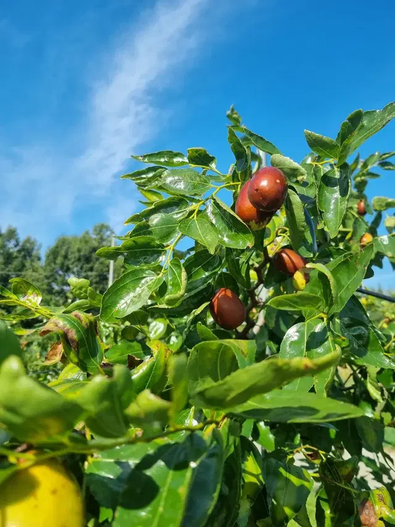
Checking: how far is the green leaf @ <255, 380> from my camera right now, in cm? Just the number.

24.6

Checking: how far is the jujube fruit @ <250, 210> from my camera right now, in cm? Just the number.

45.3

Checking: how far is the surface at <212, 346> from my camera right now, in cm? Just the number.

29.7

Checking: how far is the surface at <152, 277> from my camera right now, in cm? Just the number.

45.0

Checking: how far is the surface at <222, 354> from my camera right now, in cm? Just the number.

30.0

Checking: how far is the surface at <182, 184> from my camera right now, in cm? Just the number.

46.8

